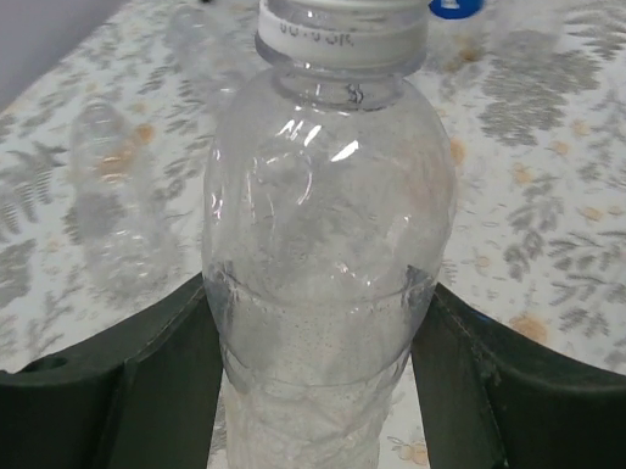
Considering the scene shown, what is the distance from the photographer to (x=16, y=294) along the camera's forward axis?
0.430 meters

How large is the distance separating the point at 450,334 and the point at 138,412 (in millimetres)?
59

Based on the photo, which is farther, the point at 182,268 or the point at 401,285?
the point at 182,268

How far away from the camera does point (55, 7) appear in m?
0.559

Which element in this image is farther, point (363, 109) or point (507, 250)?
point (507, 250)

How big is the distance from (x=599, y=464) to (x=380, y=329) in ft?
0.182

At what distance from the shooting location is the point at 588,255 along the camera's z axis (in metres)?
0.366

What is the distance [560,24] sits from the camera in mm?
436

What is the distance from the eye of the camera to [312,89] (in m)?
0.083

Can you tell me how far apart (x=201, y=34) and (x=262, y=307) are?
53.4cm

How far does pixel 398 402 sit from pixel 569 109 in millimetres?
308

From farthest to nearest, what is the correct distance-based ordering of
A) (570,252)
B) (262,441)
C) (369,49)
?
(570,252) > (262,441) > (369,49)

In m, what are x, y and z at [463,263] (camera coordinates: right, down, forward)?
(0.120, 0.023, 0.379)

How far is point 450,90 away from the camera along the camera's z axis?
461 millimetres

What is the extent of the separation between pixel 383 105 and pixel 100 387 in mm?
64

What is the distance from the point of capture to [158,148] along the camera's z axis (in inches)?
19.04

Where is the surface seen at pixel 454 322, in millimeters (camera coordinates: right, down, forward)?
(29, 18, 99)

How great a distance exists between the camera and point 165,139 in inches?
19.18

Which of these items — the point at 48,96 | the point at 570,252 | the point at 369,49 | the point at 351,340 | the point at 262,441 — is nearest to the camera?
the point at 369,49

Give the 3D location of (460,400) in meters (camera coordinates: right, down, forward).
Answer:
(0.028, 0.031, 0.089)

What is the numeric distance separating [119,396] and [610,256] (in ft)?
1.284

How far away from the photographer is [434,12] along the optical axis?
41.8cm

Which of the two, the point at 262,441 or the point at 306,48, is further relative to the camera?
the point at 262,441
